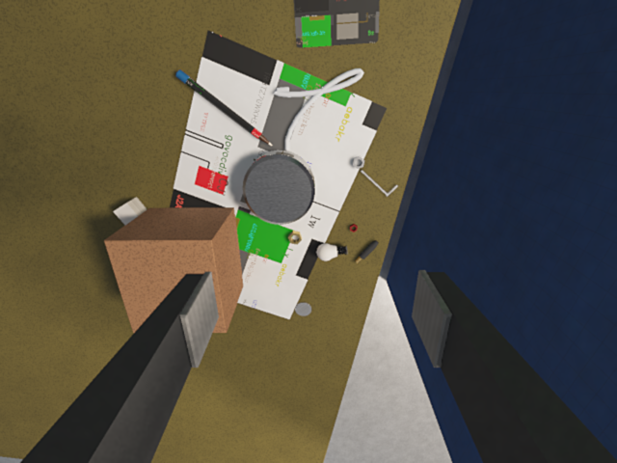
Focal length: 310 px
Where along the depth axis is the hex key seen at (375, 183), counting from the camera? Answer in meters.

0.389 meters

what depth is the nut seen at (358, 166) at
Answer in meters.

0.377 meters

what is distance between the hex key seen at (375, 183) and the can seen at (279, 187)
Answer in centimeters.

12.1 centimeters

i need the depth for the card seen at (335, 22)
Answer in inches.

12.7 inches

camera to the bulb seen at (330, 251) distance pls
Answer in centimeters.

41.0 centimeters

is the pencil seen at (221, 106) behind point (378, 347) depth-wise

no

